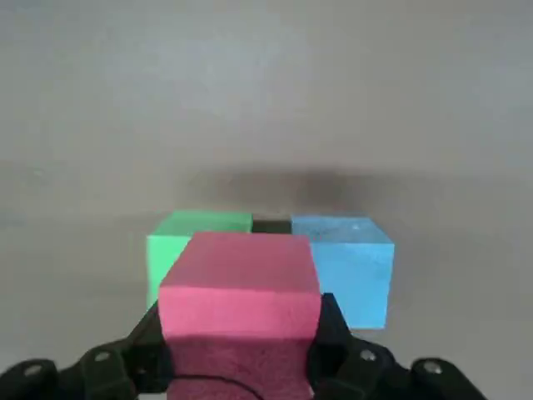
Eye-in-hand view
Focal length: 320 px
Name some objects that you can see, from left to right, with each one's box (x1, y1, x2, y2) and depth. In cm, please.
green cube: [147, 210, 252, 308]; 20.6 cm
blue cube: [291, 216, 395, 328]; 20.5 cm

